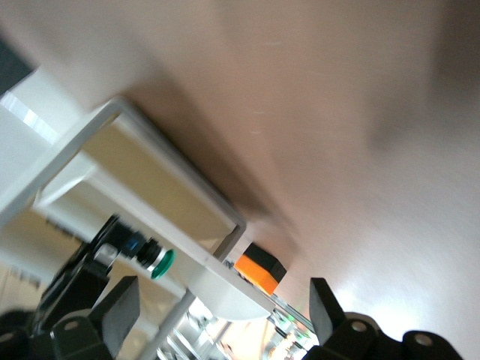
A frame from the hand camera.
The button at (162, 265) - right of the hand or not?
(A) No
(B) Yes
A
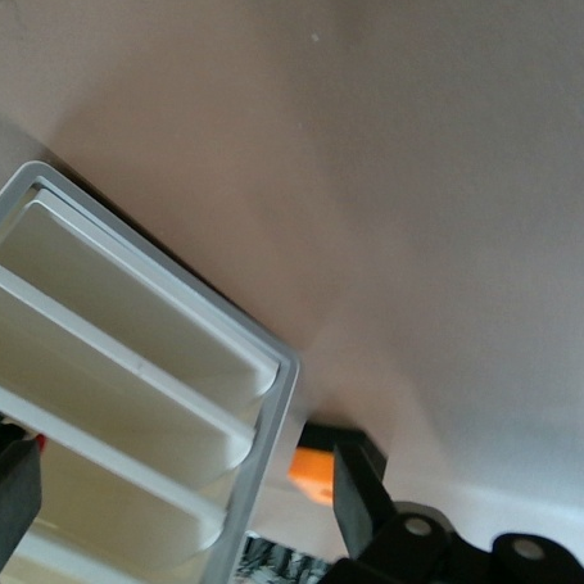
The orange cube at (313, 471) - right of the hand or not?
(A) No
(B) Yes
B
